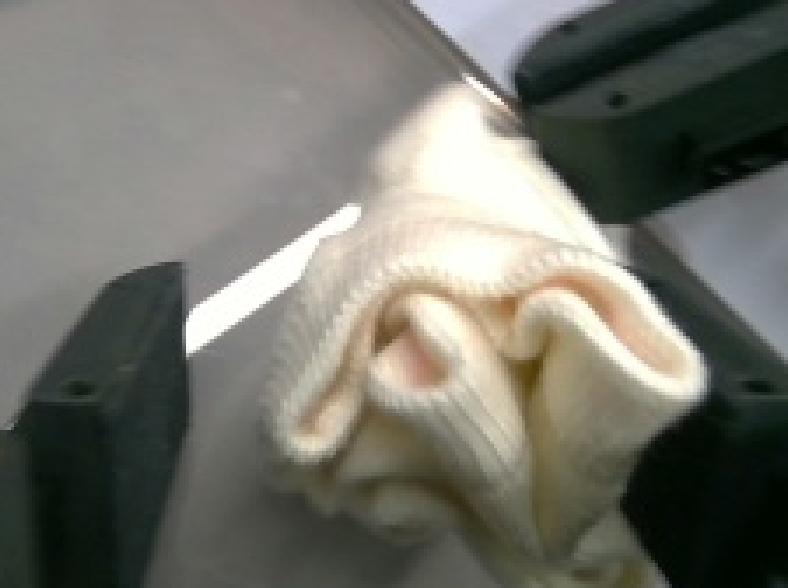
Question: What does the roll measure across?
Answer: 39 millimeters

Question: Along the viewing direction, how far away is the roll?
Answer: 72 millimeters

